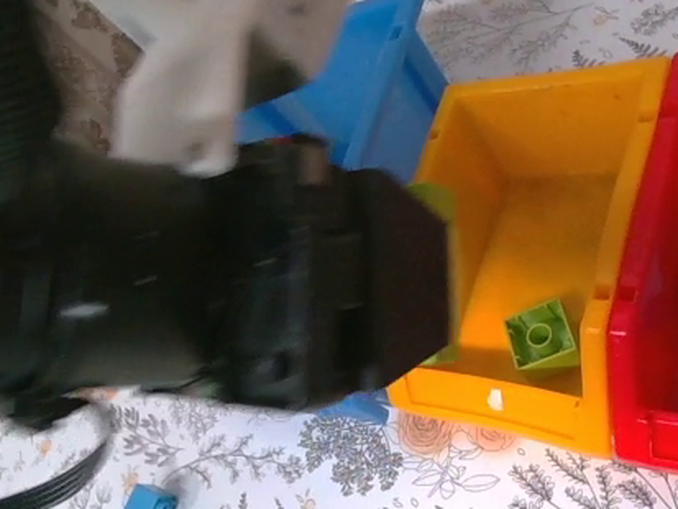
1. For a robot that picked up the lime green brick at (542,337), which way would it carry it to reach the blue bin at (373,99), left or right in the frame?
left
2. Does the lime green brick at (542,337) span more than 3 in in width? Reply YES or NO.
NO
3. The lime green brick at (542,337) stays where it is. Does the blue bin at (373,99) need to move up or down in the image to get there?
down
